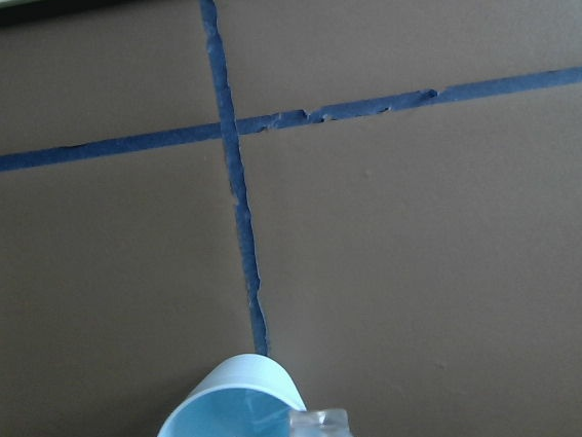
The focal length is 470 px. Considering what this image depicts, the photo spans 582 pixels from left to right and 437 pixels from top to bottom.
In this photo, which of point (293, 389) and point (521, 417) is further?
point (521, 417)

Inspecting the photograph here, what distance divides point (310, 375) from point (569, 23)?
10.75 inches

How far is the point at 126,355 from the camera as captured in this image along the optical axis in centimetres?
29.1

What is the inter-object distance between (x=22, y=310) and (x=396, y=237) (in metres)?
0.236

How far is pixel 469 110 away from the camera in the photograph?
0.297m

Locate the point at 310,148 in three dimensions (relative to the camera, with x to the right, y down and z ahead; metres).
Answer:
(0.012, -0.043, 0.294)

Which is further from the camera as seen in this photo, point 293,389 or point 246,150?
point 246,150

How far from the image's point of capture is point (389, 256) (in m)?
0.296

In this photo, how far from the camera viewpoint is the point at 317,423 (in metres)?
0.150

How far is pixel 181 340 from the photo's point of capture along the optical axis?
292mm

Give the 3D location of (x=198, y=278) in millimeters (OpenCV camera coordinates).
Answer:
(-57, 37, 292)

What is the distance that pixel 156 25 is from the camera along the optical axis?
0.291 metres

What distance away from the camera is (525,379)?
0.980 feet

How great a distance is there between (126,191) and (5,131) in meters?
0.084

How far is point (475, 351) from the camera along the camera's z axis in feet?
0.977

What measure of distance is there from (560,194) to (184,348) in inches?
9.94

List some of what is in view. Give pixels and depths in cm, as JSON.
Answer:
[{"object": "ice cube", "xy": [318, 429], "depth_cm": 14.7}]
